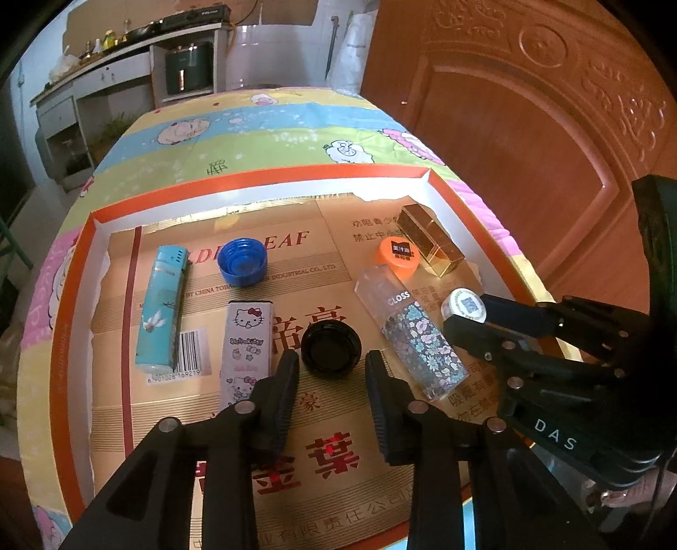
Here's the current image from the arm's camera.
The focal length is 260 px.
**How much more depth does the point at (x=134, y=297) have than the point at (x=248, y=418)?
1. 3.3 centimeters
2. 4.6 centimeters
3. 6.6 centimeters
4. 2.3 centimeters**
3.

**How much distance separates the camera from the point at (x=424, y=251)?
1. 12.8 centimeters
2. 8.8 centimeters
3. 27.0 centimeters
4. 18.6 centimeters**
4.

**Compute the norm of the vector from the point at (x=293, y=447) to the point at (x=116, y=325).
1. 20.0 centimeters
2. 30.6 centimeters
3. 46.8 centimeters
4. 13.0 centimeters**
4.

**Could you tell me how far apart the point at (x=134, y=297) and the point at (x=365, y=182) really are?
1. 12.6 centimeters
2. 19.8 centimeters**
2.

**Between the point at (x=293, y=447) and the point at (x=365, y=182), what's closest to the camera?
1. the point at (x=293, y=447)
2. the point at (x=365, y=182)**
1.

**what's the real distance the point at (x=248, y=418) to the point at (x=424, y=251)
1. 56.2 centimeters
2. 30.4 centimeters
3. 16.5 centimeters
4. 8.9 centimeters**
3.

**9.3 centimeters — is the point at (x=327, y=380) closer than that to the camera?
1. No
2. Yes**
1.

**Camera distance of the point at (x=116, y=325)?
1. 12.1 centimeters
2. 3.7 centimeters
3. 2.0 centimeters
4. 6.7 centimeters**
1.

